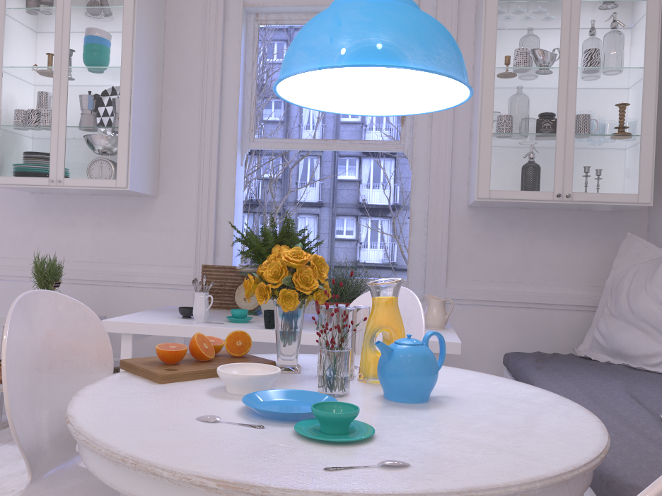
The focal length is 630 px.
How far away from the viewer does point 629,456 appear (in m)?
1.56

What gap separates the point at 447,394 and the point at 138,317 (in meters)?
1.75

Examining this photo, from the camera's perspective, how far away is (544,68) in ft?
10.0

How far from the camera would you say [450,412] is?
1.33 m

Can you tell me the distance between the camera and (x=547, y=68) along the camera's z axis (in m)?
3.06

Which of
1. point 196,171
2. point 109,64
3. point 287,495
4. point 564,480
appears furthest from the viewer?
point 196,171

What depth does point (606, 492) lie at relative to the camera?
142 centimetres

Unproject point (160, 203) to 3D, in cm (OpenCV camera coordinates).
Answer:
(-101, -26, 370)

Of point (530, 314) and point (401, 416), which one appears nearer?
point (401, 416)

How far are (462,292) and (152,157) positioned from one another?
6.30 feet

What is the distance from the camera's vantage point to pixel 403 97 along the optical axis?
2.04 metres

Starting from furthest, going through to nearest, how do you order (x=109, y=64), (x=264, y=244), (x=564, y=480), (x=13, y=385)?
1. (x=109, y=64)
2. (x=264, y=244)
3. (x=13, y=385)
4. (x=564, y=480)

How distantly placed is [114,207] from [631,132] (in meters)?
2.84

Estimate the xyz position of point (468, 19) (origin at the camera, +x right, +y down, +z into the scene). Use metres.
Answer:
(0.76, -1.26, 3.49)

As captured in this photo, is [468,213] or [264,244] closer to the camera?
[264,244]

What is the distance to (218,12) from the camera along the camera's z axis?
367cm

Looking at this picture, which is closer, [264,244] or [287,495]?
[287,495]

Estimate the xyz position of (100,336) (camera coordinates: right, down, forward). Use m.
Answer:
(-0.59, 0.23, 1.59)

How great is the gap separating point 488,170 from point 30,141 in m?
2.43

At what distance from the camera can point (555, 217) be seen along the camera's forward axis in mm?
3427

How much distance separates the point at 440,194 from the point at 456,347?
1.23 metres

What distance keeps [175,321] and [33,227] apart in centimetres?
163

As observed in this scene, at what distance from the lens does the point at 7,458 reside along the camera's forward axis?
2.69m
